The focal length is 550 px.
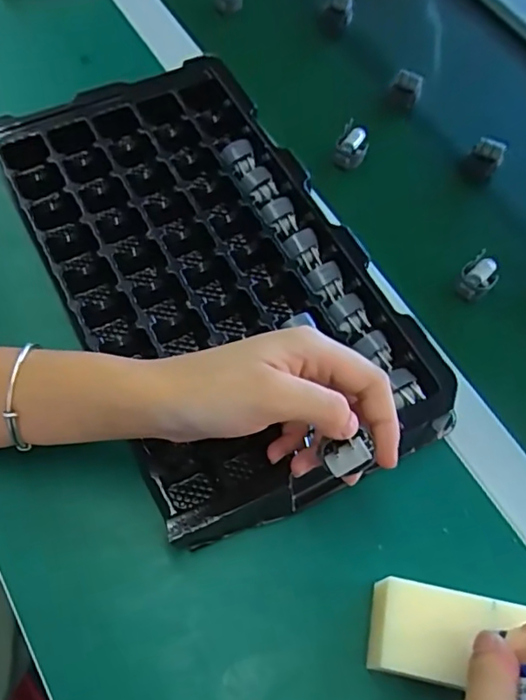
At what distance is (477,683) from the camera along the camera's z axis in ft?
0.78

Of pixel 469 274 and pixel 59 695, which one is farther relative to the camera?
pixel 469 274

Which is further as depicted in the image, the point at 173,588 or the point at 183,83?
the point at 183,83

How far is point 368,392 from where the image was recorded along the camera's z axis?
0.29m

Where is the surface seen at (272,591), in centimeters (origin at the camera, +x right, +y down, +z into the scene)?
(0.6, 14.6, 30.9)

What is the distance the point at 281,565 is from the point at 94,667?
0.13 metres

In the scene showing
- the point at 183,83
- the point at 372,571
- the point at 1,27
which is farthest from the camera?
the point at 1,27

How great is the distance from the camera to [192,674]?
0.908ft

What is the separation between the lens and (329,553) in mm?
326

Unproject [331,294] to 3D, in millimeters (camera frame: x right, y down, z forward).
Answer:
(45, -33, 412)

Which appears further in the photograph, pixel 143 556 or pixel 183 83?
pixel 183 83

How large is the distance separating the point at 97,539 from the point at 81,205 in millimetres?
244

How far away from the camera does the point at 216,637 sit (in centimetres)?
29.0

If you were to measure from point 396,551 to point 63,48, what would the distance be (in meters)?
0.53

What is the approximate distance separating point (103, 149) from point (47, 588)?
332 millimetres

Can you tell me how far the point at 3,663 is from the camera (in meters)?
0.38

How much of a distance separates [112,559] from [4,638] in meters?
0.19

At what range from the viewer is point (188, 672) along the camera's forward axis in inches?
10.91

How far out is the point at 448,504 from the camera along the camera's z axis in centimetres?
35.7

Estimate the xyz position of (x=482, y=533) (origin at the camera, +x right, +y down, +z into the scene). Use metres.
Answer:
(0.136, 0.119, 0.349)

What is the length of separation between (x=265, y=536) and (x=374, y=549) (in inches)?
2.67

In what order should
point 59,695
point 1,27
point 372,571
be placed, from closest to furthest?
point 59,695 < point 372,571 < point 1,27

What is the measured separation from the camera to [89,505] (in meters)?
0.32
